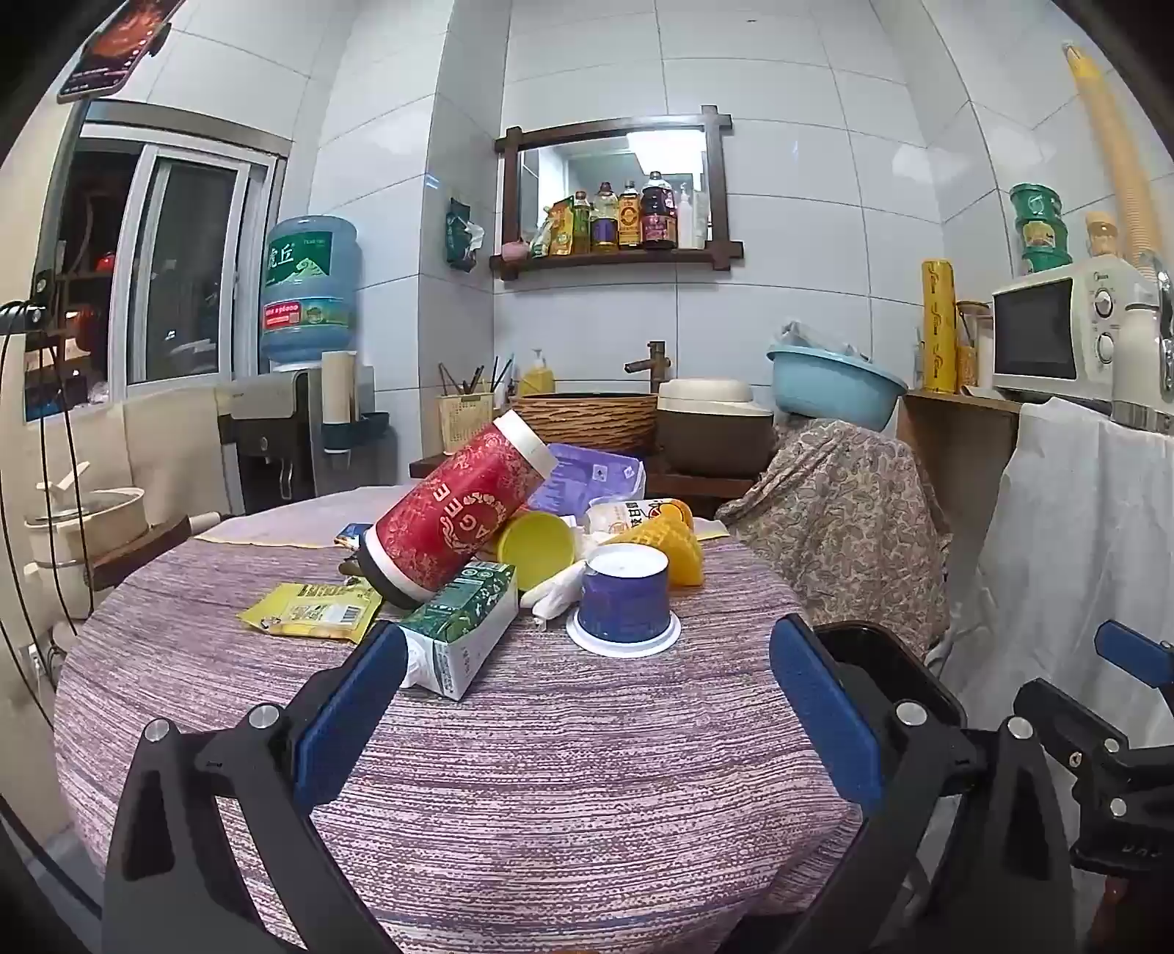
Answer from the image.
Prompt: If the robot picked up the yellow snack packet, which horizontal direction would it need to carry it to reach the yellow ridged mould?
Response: Right.

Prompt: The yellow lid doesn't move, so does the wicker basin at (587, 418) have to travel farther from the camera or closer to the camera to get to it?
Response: Closer.

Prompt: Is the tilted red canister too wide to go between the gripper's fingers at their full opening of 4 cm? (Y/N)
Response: Y.

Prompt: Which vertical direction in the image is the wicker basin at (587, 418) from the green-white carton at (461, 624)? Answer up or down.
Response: Up.

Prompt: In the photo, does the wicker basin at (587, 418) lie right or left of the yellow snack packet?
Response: Right.

